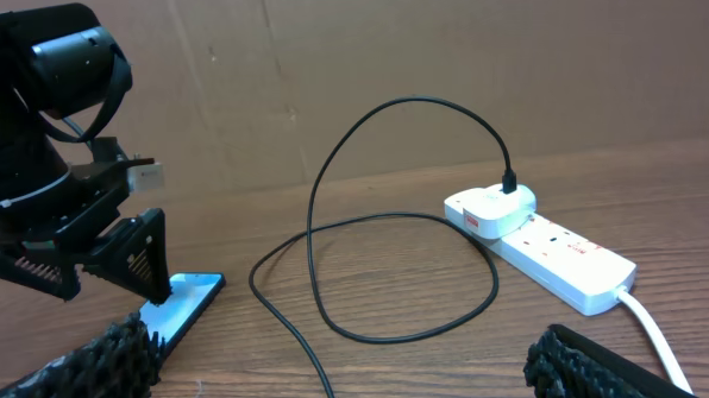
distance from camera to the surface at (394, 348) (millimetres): 314
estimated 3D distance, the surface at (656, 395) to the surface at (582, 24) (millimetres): 573
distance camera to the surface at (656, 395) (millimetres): 62
